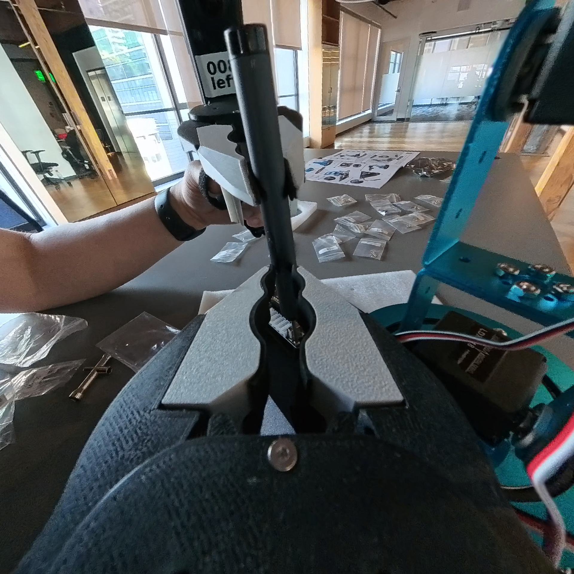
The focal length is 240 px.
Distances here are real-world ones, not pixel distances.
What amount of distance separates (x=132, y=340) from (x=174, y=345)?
0.232 m

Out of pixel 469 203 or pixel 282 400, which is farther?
pixel 282 400

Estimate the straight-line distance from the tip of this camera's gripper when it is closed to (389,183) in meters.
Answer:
0.598

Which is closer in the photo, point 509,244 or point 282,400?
point 282,400

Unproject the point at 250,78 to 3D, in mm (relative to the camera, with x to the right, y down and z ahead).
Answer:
(-15, -84, 97)

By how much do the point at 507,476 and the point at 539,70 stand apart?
13.2 centimetres

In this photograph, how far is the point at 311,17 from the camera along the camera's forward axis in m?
4.566

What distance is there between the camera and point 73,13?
2145 mm

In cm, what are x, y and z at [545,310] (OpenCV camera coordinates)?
(7.1, 0.6, 6.6)

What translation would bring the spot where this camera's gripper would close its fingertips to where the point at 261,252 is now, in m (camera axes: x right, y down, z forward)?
(-0.040, -0.044, 0.245)

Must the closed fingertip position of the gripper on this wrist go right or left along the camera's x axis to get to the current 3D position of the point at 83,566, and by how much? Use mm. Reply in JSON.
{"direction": "left", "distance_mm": 30}

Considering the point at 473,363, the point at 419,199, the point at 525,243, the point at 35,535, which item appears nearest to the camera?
the point at 473,363

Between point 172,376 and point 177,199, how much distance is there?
0.245m

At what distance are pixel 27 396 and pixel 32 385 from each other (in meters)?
0.011

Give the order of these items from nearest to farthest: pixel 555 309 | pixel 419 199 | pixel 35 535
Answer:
1. pixel 555 309
2. pixel 35 535
3. pixel 419 199

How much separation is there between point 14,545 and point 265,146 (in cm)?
27.3

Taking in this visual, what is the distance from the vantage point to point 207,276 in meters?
0.356

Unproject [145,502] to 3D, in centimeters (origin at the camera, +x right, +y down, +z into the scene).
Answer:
(-2.6, 3.9, 4.4)

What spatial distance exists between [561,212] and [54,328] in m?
4.171

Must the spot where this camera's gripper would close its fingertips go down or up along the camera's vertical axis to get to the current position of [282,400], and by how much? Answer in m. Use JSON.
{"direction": "down", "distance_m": 0.105}

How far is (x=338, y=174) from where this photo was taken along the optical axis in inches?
27.70

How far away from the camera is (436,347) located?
11.1 centimetres

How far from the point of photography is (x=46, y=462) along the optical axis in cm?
18.0

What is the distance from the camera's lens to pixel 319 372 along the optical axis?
0.072 m

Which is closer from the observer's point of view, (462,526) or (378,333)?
(462,526)

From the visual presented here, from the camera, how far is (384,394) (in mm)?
66

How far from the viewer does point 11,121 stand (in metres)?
2.233
